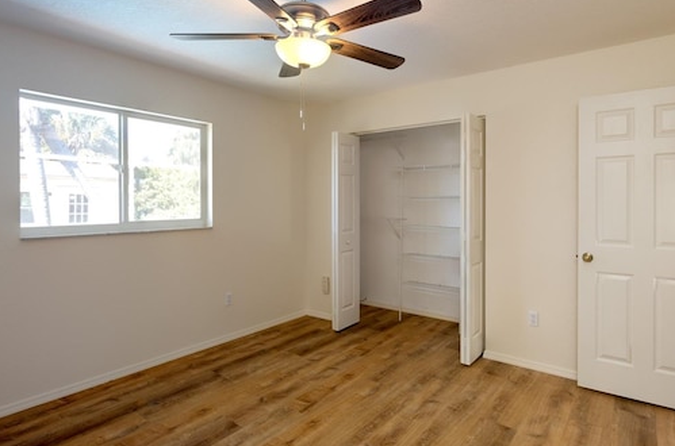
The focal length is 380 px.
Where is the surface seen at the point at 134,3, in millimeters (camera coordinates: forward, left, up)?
(2222, 1147, 1262)

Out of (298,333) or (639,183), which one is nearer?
(639,183)

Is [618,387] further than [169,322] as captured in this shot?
No

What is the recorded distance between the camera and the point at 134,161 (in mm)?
3317

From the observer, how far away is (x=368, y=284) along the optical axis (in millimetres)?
5201

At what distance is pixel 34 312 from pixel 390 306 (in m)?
3.54

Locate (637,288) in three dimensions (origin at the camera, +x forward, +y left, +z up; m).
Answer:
(2.43, -2.07, -0.45)

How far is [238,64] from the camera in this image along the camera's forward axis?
3.15 m

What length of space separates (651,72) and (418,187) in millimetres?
2597

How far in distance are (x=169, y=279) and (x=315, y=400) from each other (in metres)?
1.69

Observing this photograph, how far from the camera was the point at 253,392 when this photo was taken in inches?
114

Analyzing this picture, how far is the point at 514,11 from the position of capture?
2093mm

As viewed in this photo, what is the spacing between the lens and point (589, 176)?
102 inches

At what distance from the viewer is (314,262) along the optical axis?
4.68 metres

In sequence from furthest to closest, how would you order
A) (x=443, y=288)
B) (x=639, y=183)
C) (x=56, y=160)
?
1. (x=443, y=288)
2. (x=56, y=160)
3. (x=639, y=183)

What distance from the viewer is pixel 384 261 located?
5.02m

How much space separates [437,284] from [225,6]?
3.62m

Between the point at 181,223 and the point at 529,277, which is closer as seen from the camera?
the point at 529,277

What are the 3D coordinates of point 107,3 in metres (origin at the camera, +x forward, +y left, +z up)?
(2.24, 1.30, 1.26)

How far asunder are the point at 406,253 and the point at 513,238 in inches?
70.5

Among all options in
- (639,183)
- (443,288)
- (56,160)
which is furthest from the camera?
(443,288)

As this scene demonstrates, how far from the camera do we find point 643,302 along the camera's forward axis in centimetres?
242

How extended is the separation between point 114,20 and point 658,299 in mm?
3972
